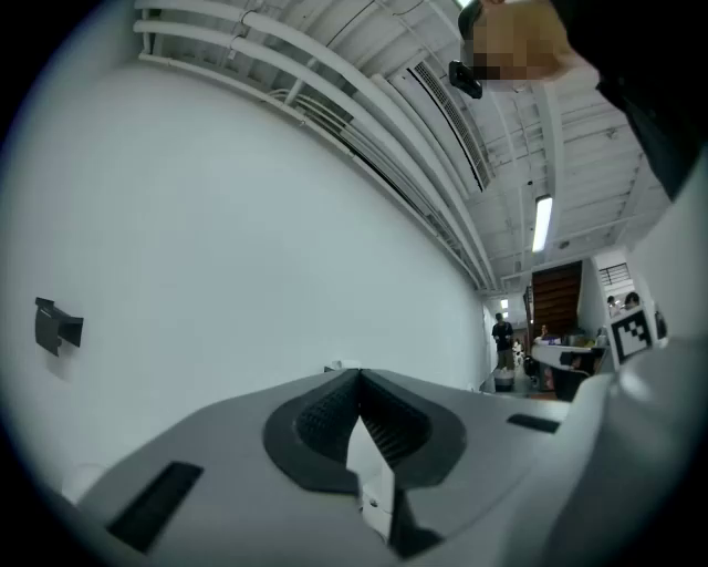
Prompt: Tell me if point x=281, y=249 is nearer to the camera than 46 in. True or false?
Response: True.

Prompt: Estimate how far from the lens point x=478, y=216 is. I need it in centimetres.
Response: 202.9 cm.

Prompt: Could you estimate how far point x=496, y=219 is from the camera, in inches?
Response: 79.2 in.

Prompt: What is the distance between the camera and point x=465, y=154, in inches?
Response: 42.3 in.

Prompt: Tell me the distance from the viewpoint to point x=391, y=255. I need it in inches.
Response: 51.4 in.

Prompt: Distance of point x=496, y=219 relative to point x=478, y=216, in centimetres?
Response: 33.9 cm.

